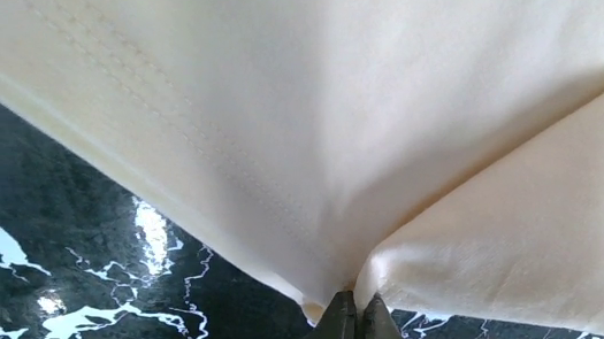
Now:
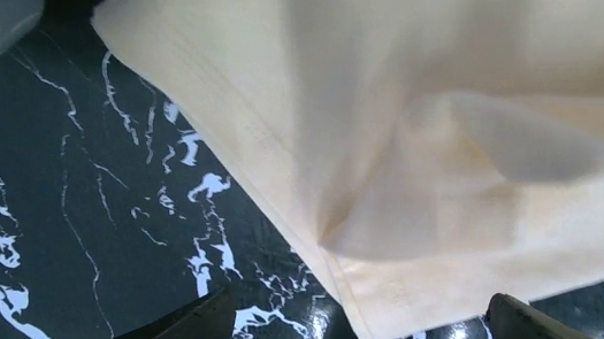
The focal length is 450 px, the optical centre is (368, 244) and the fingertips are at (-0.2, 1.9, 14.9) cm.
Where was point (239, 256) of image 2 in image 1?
[35, 244]
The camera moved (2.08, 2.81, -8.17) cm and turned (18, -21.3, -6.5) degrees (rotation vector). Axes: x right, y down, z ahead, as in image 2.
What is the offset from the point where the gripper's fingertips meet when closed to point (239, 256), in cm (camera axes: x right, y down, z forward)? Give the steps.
Same point in image 1: (35, 244)
Lens distortion: small
Without the rotation = (35, 244) rotated by (-18, 21.3, 6.5) degrees = (234, 354)
Shift in y = 354 − 256 = 98 px
Pixels from centre = 354 − 244 = 110 px
Depth = (focal length × move down − pixels from centre × move ahead) ÷ shift = (450 × 2.81 − 110 × (-8.17)) ÷ 98 = (1264.5 − (-898.7)) ÷ 98 = 2163.2 ÷ 98 = 22.1 cm
Right of the camera = (x − centre x) × depth ÷ focal length = (239 − 368) × 22.1 ÷ 450 = -6.3 cm
Down from the camera = (y − centre y) × depth ÷ focal length = (256 − 244) × 22.1 ÷ 450 = 0.6 cm
From the fingertips = (right, down, depth) − fingertips = (-6.3, 0.6, 22.1) − (-0.2, 1.9, 14.9) = (-6.1, -1.3, 7.2) cm
Is that point where the fingertips would close? no
